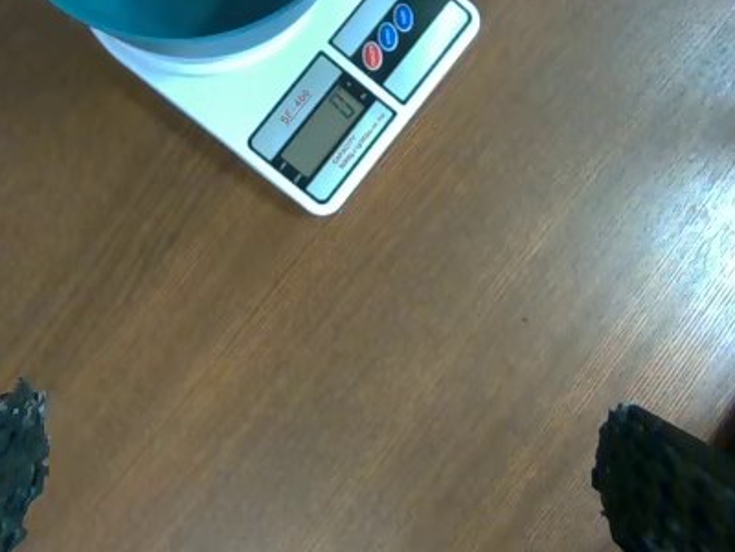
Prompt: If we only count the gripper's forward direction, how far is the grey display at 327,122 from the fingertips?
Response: about 25.2 cm

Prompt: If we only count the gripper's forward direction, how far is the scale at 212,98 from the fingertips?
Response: about 25.4 cm

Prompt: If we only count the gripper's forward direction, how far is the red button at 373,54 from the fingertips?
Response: about 27.3 cm

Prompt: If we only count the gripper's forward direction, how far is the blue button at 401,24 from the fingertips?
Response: about 28.2 cm

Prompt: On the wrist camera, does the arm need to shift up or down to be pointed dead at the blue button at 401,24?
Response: up

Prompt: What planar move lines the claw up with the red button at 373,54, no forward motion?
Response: 2.4 cm to the right, 0.9 cm up

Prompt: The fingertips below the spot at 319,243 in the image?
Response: yes

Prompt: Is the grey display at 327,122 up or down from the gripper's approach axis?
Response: down

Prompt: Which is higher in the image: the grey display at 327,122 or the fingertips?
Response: the grey display at 327,122

